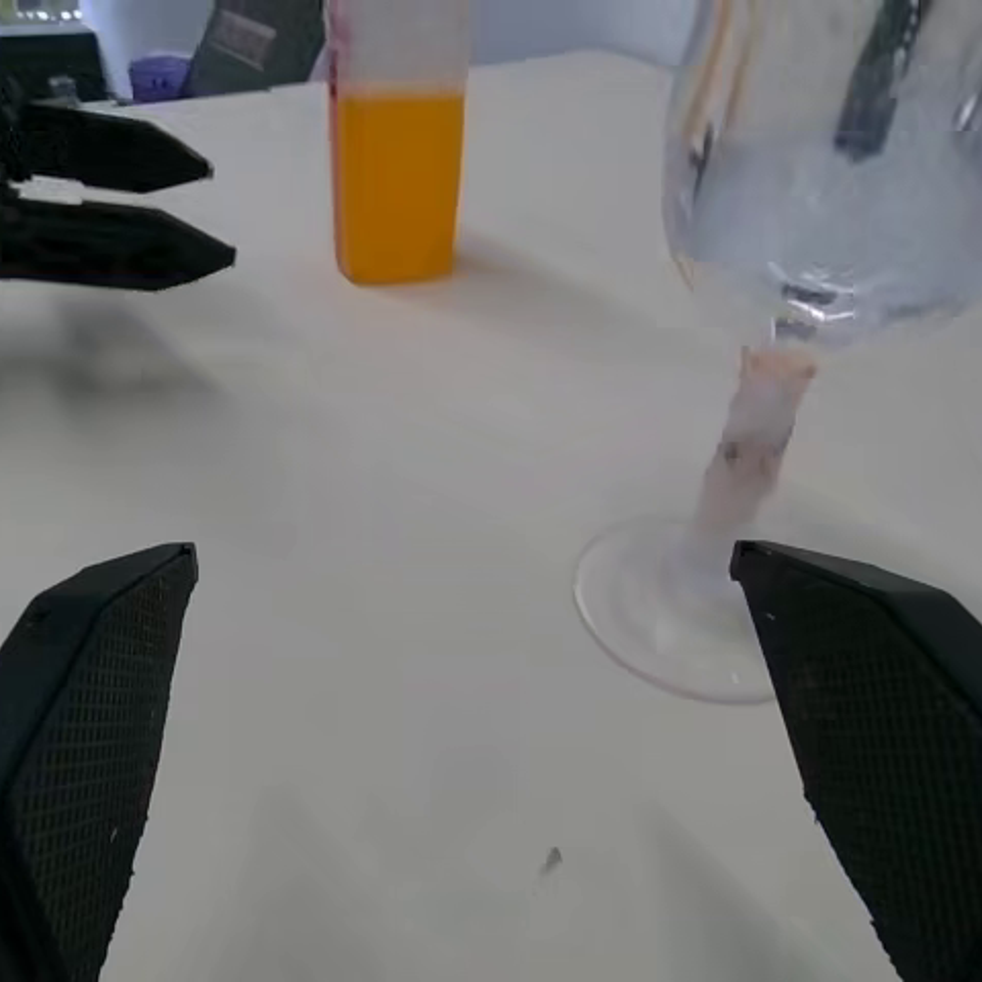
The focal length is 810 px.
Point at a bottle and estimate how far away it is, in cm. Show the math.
Pixel: (402, 52)
Endpoints: (332, 142), (463, 142)
Size in pixels = 463 − 332 = 131 px
Physical size ≈ 5.6 cm
Depth = focal length × physical size ÷ size in pixels = 810 × 5.6 ÷ 131 = 34.6 cm
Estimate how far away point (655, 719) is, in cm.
18.7
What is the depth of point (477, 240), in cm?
40.8
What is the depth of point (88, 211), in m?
0.254
